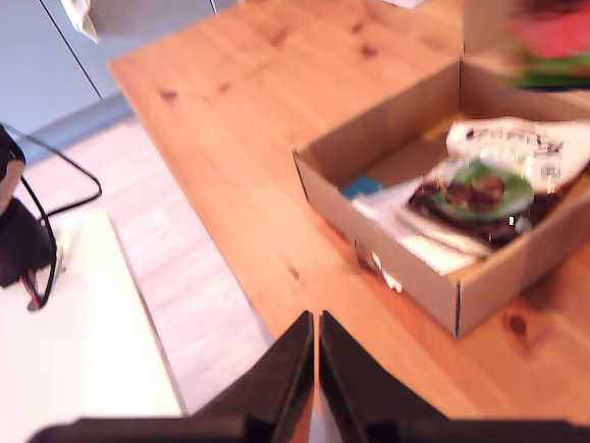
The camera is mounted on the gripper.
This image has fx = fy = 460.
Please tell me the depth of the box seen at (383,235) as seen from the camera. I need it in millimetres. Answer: 328 mm
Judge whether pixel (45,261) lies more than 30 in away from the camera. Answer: no
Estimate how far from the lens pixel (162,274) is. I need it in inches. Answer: 54 in
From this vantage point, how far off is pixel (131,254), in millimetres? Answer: 1451 mm
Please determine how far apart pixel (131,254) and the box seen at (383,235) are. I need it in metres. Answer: 1.26 m
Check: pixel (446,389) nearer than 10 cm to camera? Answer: no
